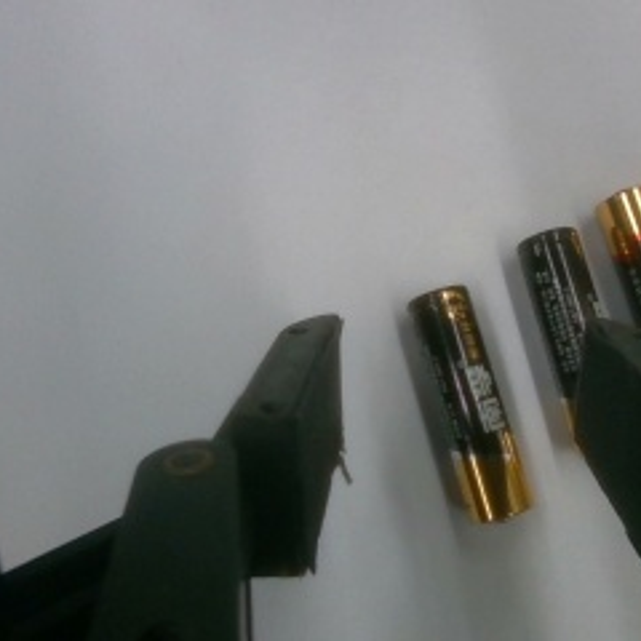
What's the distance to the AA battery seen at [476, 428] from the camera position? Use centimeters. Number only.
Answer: 12.0
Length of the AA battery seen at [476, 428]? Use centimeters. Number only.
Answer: 4.9
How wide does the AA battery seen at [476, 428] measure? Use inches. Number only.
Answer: 0.5
